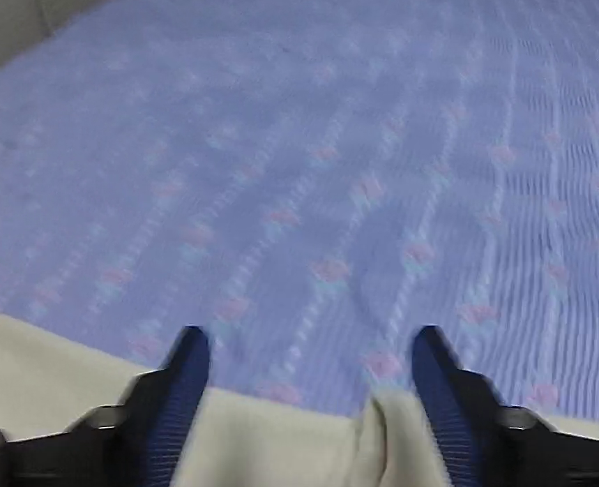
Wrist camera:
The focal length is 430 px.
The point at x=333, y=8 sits 0.58 metres from the camera.
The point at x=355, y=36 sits 0.49 metres from the camera.
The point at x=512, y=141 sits 0.34 metres from the camera.
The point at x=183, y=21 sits 0.60 metres from the camera.
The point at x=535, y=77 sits 0.41 metres from the camera.
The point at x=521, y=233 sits 0.28 metres from the camera.
